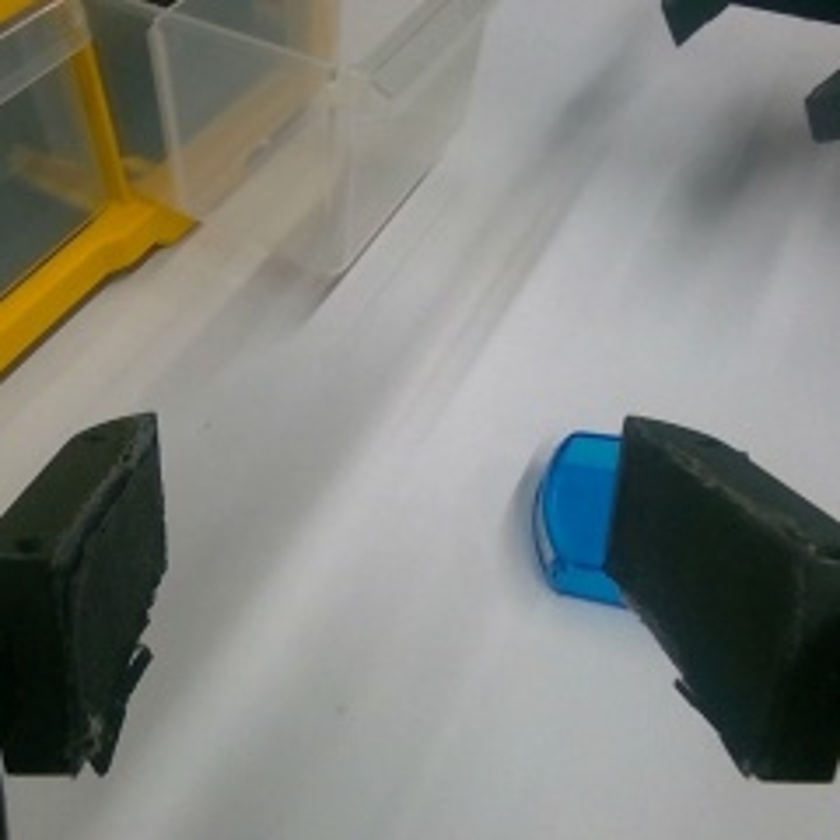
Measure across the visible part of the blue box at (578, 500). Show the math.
Real size ≈ 5.1 cm
Opposite edges: (577, 432), (581, 596)
Size in pixels = √((581 − 577)² + (596 − 432)²) = 164 px
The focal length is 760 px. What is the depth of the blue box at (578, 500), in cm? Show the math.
Depth = focal length × real size / size in pixels = 760 × 5.1 / 164 = 23.6 cm
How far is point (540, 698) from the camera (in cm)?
21.0
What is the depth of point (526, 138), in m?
0.36
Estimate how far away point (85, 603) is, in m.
0.07
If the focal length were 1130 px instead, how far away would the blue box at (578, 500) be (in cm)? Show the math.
Depth = focal length × real size / size in pixels = 1130 × 5.1 / 164 = 35.1 cm
